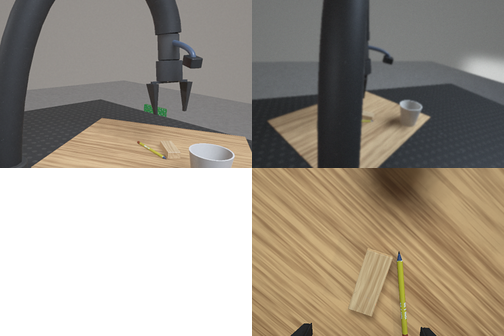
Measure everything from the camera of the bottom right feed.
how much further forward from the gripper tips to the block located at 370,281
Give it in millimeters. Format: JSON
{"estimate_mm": 90}
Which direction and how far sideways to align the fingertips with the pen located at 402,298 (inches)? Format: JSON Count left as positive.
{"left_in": -1.8}
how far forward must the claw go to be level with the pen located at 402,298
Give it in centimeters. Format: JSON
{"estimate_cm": 9.6}
